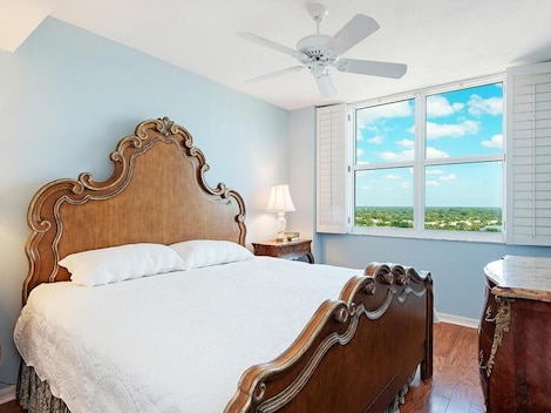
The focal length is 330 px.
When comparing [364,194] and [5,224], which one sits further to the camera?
[364,194]

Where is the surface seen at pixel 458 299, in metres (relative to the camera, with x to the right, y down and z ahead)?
(1.92, 0.97, 3.30)

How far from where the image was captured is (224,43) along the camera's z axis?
8.83 feet

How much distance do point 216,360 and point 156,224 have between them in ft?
6.65

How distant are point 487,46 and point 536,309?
2.36 meters

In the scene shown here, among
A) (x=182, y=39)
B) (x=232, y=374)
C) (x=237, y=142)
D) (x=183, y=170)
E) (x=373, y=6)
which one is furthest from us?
(x=237, y=142)

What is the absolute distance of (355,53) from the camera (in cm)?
273

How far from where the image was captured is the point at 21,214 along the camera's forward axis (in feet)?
7.77

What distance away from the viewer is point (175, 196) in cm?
312

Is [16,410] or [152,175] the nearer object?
[16,410]

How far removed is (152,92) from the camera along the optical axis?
3.04 metres

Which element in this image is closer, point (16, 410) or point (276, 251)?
point (16, 410)

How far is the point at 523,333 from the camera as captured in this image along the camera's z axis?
1137mm

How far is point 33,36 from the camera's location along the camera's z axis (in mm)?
2404

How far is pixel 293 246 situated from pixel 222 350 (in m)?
2.70

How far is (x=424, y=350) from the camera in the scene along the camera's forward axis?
7.64 feet

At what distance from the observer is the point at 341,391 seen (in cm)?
135

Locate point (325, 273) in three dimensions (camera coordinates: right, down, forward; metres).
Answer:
(0.37, 0.49, 2.41)

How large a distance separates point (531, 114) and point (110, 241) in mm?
3782

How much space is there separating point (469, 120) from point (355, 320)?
2.91m

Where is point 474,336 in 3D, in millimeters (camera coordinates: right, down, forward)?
(1887, 1224, 2989)

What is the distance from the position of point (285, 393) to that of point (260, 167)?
10.8ft

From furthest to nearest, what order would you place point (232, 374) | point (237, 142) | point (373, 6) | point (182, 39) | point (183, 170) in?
point (237, 142) → point (183, 170) → point (182, 39) → point (373, 6) → point (232, 374)
